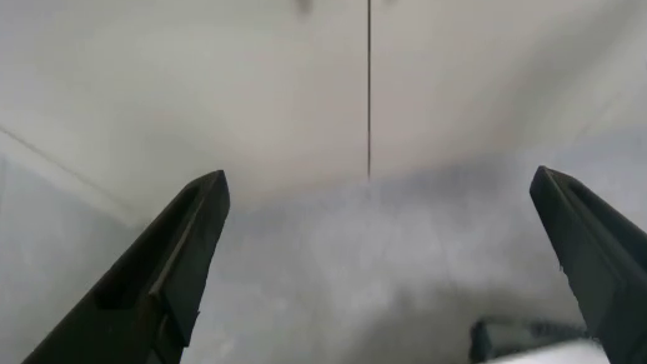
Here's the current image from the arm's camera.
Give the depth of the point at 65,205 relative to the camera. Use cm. 59.2
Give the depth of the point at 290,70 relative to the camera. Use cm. 45.8
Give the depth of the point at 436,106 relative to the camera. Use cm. 58.1
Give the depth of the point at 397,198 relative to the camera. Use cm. 84.4
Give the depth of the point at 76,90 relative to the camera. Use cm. 43.1
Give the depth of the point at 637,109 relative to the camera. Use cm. 72.3
